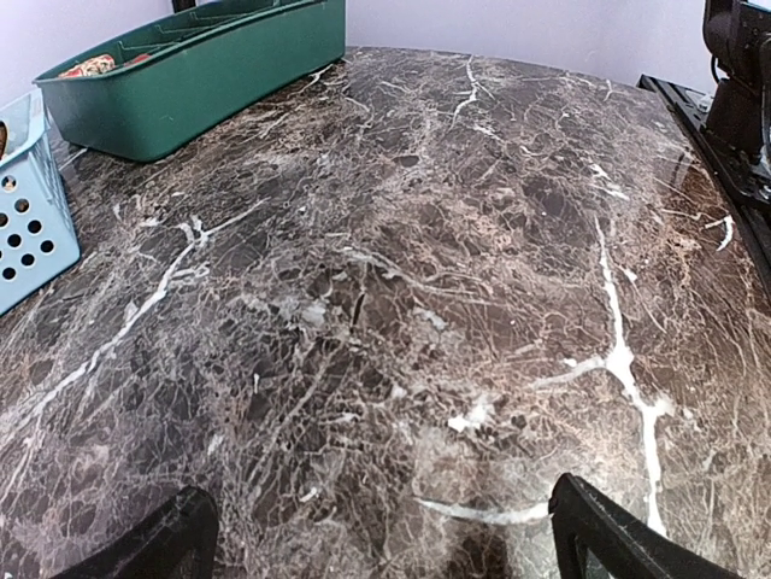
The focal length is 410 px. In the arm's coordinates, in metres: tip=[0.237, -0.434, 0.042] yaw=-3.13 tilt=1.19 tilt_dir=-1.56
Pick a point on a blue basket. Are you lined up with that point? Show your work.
Blue basket: at (39, 240)
Where the gripper would land, going straight down: (387, 532)
Gap right in the picture ≈ -0.194 m
Gap up in the picture ≈ 0.122 m
Picture right, in the arm's axes = (cos(yaw), sin(yaw)) = (cos(-3.13), sin(-3.13)) = (-1.000, -0.012)
Picture up, in the arm's axes = (-sin(yaw), cos(yaw)) = (0.012, -1.000)
Move = gap right * picture right + gap up * picture up = -0.194 * (-1.000, -0.012) + 0.122 * (0.012, -1.000) = (0.195, -0.120) m
Goal = tip + move = (0.237, -0.434) + (0.195, -0.120) = (0.432, -0.554) m
Length of the move = sqrt(0.195^2 + (-0.120)^2) = 0.229 m
Lined up (within 0.02 m)? 0.229 >= 0.02, so no
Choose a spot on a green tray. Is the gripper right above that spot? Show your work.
Green tray: at (221, 54)
Where the gripper would land, going straight down: (387, 532)
Gap right in the picture ≈ -0.123 m
Gap up in the picture ≈ 0.308 m
Picture right, in the arm's axes = (cos(yaw), sin(yaw)) = (cos(-3.13), sin(-3.13)) = (-1.000, -0.012)
Picture up, in the arm's axes = (-sin(yaw), cos(yaw)) = (0.012, -1.000)
Move = gap right * picture right + gap up * picture up = -0.123 * (-1.000, -0.012) + 0.308 * (0.012, -1.000) = (0.127, -0.307) m
Goal = tip + move = (0.237, -0.434) + (0.127, -0.307) = (0.364, -0.741) m
Length of the move = sqrt(0.127^2 + (-0.307)^2) = 0.332 m
Lined up (within 0.02 m)? 0.332 >= 0.02, so no
